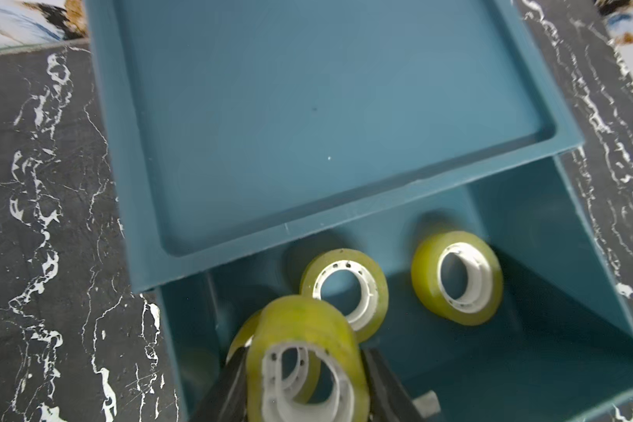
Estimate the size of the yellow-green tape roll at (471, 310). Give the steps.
Physical size ≈ 4.9 cm
Edge pixels: (442, 316), (474, 235)
Size in the image = √((474 - 442)² + (316 - 235)²) = 87 px
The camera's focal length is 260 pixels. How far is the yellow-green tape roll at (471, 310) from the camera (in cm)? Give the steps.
Depth = focal length × physical size / size in the image = 260 × 4.9 / 87 = 14.6 cm
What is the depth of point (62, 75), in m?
0.33
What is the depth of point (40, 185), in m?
0.30
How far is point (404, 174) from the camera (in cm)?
10.4
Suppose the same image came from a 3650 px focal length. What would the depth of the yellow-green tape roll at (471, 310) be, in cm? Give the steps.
Depth = focal length × physical size / size in the image = 3650 × 4.9 / 87 = 205.6 cm
